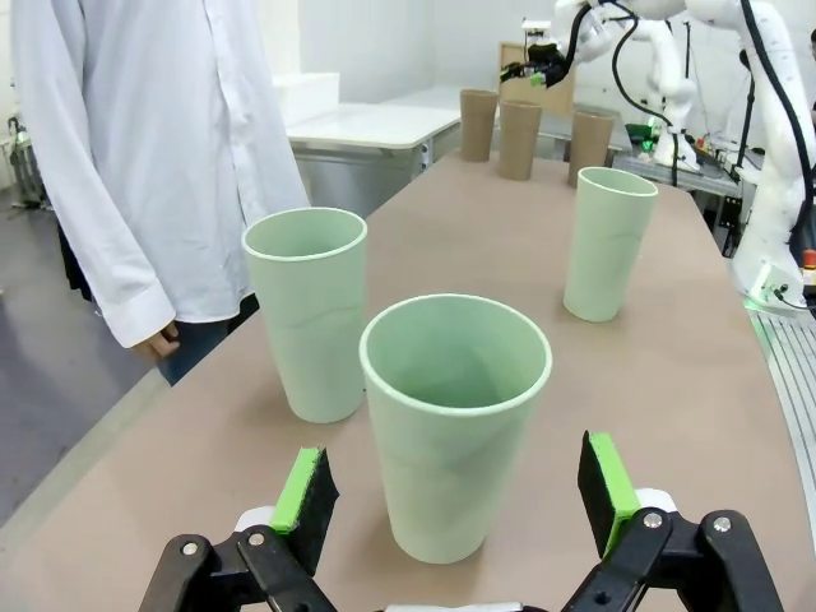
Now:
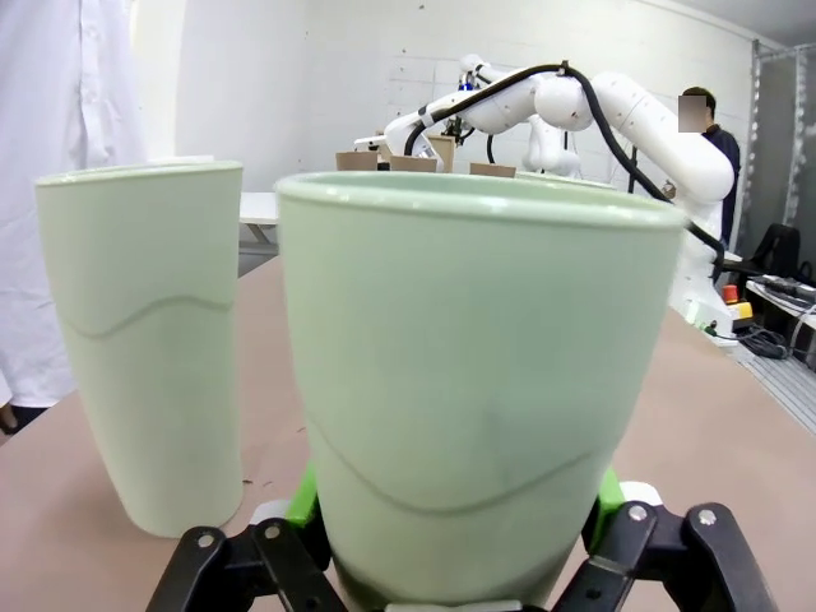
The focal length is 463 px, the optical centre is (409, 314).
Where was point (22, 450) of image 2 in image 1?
[209, 370]
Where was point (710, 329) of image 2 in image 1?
[779, 292]
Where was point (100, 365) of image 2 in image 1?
[287, 340]
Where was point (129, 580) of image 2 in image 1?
[289, 451]
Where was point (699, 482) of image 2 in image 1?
[660, 440]
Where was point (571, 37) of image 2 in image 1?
out of view
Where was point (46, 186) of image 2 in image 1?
[255, 258]
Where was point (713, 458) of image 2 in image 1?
[682, 424]
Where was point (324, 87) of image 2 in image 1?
out of view
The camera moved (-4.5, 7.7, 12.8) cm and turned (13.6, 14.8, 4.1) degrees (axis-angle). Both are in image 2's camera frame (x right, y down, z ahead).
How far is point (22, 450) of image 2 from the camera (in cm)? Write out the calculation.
Match in image 1: (209, 370)
Lens distortion: too large to triangulate
Depth ≈ 20.6 cm
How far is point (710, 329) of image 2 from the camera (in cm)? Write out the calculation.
Match in image 1: (779, 292)
Lens distortion: too large to triangulate
Depth ≈ 80.3 cm
